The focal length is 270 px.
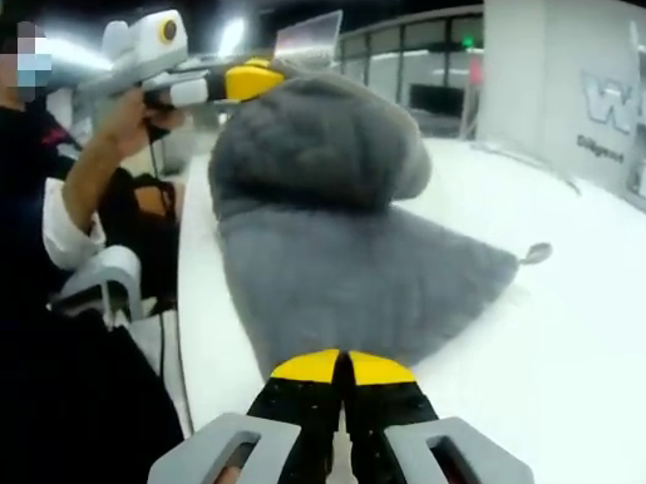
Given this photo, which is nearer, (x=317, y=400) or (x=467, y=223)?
(x=317, y=400)

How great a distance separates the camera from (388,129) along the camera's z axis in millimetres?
173

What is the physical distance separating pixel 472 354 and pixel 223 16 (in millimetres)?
5257

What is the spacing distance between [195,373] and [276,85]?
0.208 metres

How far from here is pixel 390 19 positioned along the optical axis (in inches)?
133.17

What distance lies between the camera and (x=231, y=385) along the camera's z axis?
4.60 inches

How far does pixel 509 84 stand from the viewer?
1.908m

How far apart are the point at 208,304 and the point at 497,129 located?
3.124 metres

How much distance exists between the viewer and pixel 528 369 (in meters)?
0.111

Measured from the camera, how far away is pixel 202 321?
0.154m

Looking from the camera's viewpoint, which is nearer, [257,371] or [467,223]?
[257,371]

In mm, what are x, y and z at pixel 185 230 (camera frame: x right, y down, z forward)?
(-148, -11, 258)

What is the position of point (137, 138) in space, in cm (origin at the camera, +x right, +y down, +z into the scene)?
(-18.8, -10.0, 20.4)

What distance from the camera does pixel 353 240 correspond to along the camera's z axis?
18.4cm

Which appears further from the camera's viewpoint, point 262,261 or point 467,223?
point 467,223

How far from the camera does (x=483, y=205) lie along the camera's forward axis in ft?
1.078

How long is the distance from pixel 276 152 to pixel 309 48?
67.3cm

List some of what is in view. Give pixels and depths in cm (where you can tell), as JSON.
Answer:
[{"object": "chair", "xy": [105, 276]}, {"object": "towel", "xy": [356, 257], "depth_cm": 16.8}, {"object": "table", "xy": [582, 345]}]
